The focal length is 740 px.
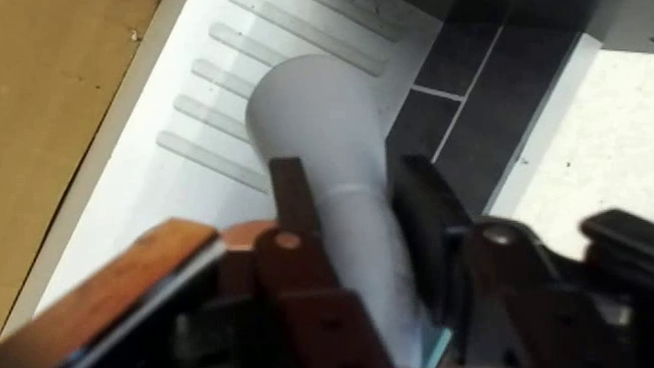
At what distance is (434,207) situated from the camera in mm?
154

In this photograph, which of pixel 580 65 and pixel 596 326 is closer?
pixel 596 326

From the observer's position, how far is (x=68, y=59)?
401 mm

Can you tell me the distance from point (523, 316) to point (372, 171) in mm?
70

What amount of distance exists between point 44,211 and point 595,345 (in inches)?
14.78

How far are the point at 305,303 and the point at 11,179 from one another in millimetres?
352

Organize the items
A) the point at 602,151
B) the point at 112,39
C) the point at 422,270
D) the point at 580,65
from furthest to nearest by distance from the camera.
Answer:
the point at 602,151, the point at 112,39, the point at 580,65, the point at 422,270

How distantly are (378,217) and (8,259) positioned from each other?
32.6 centimetres

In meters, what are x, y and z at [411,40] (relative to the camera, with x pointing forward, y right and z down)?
(0.367, 0.041, -0.071)

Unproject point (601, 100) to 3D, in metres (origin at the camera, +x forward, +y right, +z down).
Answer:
(1.082, 0.379, -0.120)

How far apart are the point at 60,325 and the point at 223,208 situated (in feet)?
0.832

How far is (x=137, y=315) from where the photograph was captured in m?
0.104

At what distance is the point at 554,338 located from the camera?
0.333 feet

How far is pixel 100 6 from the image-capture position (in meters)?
0.399

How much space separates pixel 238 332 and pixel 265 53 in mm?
237

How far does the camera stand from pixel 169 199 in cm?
34.3

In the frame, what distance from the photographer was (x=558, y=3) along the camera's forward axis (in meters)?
0.253

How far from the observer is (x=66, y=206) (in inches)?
15.79

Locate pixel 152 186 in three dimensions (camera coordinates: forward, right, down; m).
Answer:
(0.339, -0.082, 0.001)

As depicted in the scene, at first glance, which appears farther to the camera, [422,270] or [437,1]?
[437,1]

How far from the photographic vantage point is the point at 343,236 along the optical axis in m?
0.156

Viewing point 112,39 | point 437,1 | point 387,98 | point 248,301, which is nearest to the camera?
point 248,301

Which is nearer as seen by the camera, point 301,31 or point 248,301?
point 248,301
